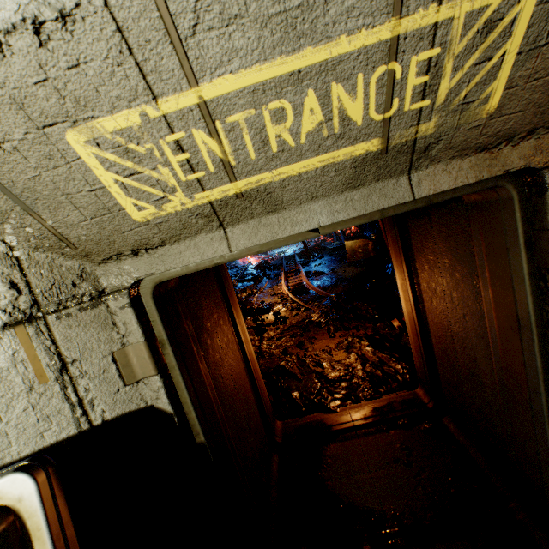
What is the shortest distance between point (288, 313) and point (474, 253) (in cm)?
610

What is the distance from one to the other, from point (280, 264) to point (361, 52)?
1622cm

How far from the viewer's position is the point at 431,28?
0.81 m

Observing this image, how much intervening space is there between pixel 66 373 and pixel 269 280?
12.2 meters

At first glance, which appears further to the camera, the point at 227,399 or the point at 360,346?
the point at 360,346

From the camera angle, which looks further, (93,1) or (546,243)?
(546,243)

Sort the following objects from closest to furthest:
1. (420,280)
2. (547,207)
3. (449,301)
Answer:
(547,207) → (449,301) → (420,280)

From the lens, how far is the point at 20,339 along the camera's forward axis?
1154mm

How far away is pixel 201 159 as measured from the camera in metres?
1.00

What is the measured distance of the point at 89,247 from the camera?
122 centimetres

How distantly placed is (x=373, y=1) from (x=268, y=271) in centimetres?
1573

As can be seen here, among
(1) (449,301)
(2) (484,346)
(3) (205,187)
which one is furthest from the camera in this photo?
(1) (449,301)

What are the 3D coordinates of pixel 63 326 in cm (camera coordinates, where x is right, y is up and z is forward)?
(-95, -23, 123)

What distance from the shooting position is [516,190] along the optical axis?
130cm

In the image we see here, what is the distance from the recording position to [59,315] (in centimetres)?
123

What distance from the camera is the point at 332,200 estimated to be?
4.03 feet

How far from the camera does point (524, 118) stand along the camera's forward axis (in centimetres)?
108

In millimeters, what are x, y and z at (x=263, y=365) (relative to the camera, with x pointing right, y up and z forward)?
(-197, -1682, 5055)

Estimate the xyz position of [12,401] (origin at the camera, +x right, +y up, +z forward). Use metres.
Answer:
(-1.09, -0.53, 1.14)

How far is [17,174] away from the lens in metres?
0.94

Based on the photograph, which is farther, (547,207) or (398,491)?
(398,491)

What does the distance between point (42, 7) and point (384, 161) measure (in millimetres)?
1126

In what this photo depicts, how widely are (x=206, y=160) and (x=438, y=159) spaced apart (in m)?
0.96
